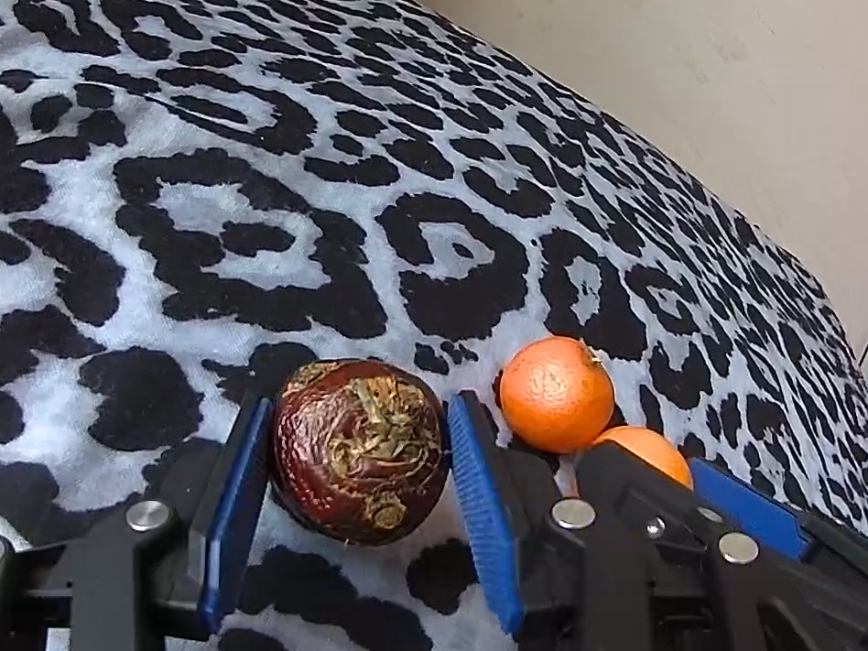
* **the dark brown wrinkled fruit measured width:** 3.3 centimetres
